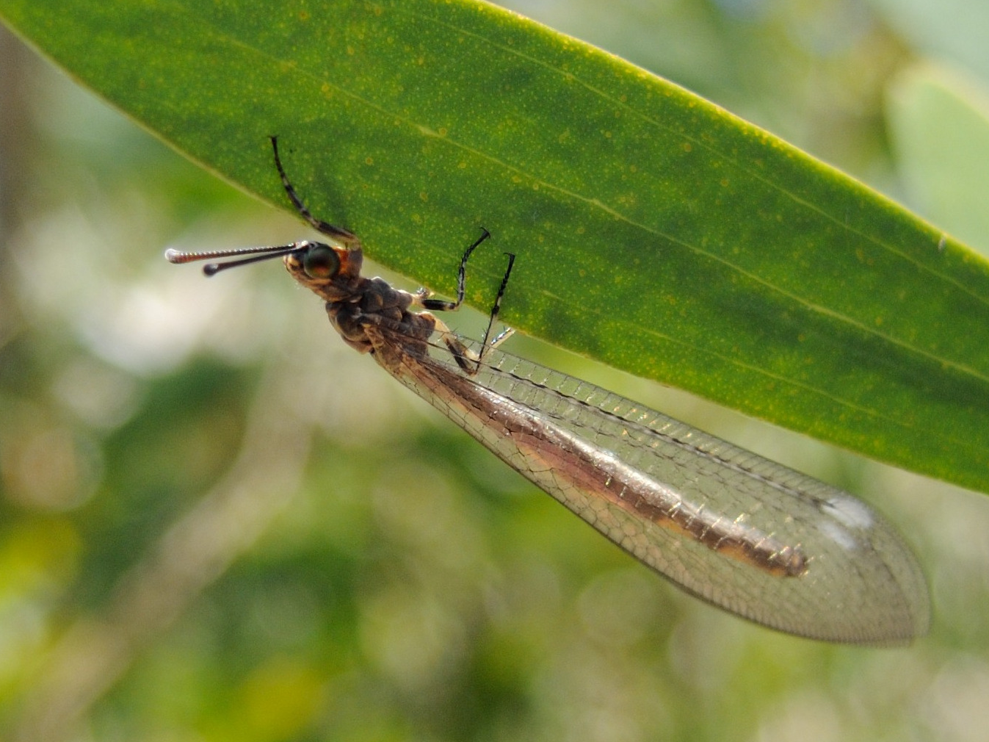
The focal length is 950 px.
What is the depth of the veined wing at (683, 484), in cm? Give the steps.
Endpoints: (371, 354), (925, 593)
Physical span: about 3.2 cm
Apparent span = sqrt((925 - 371)^2 + (593 - 354)^2) = 603 px
Distance from the camera = focal length * physical span / apparent span = 950 * 3.2 / 603 = 5.0 cm
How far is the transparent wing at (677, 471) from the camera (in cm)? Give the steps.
Endpoints: (372, 354), (928, 595)
Physical span: about 3.3 cm
Apparent span = sqrt((928 - 372)^2 + (595 - 354)^2) = 606 px
Distance from the camera = focal length * physical span / apparent span = 950 * 3.3 / 606 = 5.2 cm
